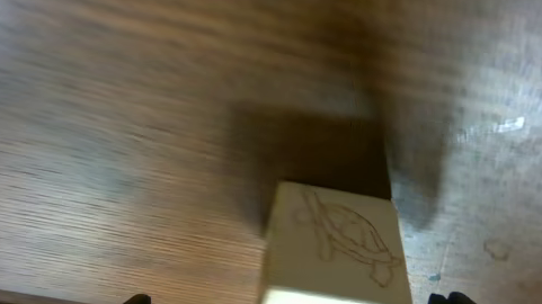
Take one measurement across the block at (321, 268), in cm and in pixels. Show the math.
Actual size ≈ 3.0 cm
Edge pixels: (265, 260), (408, 281)
Apparent size = √((408 - 265)² + (281 - 260)²) = 145 px
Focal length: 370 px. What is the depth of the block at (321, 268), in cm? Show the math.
Distance = focal length × actual size / apparent size = 370 × 3.0 / 145 = 7.7 cm
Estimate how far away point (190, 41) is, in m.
0.07
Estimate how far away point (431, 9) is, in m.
0.06
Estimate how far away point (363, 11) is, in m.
0.06
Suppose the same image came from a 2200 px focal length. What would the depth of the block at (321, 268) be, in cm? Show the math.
Distance = focal length × actual size / apparent size = 2200 × 3.0 / 145 = 45.5 cm
